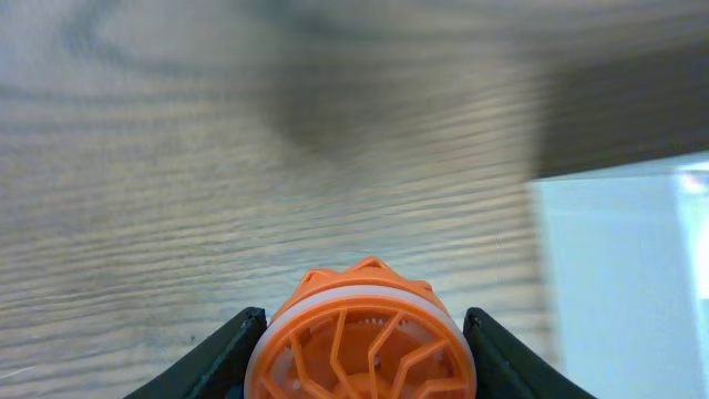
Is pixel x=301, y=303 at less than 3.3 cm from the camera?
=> No.
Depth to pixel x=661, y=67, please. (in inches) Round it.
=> Approx. 9 in.
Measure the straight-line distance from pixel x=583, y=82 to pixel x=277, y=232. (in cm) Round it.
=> Approx. 21 cm.
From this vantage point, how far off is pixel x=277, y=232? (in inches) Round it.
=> Approx. 8 in.
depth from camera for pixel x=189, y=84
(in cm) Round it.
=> Approx. 21 cm.
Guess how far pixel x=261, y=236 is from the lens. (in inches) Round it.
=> Approx. 8 in.
